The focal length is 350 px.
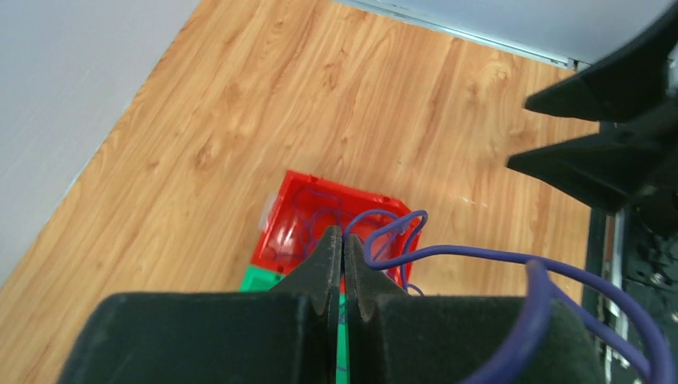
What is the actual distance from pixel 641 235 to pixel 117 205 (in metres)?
0.72

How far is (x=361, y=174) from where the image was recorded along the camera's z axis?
500 millimetres

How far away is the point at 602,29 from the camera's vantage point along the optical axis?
22.98 inches

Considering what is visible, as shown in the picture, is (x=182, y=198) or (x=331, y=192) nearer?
(x=331, y=192)

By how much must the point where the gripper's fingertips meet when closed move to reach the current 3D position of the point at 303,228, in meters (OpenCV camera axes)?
(-0.055, 0.025, 0.314)

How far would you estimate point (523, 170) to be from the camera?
264mm

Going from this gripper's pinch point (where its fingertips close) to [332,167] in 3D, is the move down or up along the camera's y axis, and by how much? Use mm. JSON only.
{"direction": "up", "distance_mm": 59}

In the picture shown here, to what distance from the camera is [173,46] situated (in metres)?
0.57

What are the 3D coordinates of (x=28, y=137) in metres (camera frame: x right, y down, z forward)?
(-0.371, -0.069, 0.400)

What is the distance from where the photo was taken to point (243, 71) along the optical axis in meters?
0.56

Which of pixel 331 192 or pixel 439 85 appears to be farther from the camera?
pixel 439 85

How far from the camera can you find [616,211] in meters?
0.24

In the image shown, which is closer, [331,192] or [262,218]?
[331,192]

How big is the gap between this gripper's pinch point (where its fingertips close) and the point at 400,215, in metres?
0.28

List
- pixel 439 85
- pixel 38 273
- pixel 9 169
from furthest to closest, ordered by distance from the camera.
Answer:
pixel 439 85 > pixel 38 273 > pixel 9 169

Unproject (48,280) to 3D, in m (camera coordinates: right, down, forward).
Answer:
(-0.377, 0.108, 0.434)

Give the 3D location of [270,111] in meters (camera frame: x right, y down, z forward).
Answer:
(-0.115, -0.129, 0.532)

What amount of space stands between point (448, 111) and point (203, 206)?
393 millimetres

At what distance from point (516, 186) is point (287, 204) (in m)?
0.33

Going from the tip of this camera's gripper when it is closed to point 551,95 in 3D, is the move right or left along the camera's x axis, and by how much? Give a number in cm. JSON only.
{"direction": "right", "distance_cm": 17.2}

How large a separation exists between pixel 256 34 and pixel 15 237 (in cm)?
44.5

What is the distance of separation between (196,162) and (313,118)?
18.4 centimetres

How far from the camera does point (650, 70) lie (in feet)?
0.79

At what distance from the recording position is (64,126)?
1.436 feet

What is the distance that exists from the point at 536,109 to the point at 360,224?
245mm

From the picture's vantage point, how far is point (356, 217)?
45.2 cm

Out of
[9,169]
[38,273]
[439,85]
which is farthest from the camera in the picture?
[439,85]
